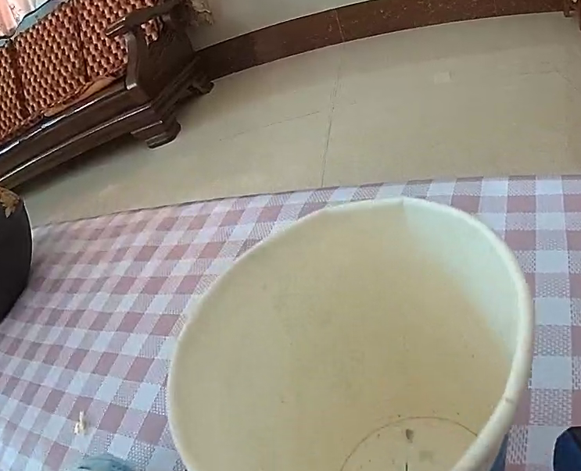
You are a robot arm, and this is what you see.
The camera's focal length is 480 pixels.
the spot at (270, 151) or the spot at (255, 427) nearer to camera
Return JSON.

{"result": "spot at (255, 427)"}

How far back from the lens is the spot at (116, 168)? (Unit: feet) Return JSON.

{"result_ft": 6.6}

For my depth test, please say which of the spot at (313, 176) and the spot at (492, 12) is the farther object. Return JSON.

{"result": "spot at (492, 12)"}

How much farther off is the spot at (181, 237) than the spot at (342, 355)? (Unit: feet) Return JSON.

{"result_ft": 0.6}

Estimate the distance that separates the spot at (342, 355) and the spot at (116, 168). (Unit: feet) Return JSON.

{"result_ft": 6.8}

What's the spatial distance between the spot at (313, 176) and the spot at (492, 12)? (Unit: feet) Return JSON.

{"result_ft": 4.9}

